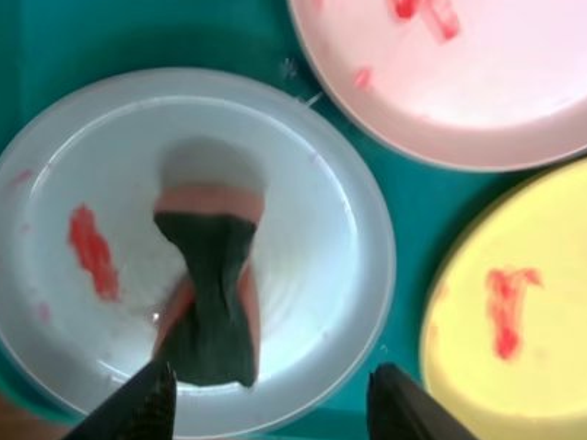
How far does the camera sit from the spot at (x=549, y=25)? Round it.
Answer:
I'd say 20 cm.
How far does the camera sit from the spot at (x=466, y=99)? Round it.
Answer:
I'd say 21 cm.
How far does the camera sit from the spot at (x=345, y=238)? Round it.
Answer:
I'd say 23 cm.
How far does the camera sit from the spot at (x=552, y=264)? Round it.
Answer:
I'd say 25 cm.
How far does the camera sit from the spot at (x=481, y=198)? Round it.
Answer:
I'd say 24 cm.
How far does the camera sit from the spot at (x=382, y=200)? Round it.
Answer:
I'd say 21 cm.
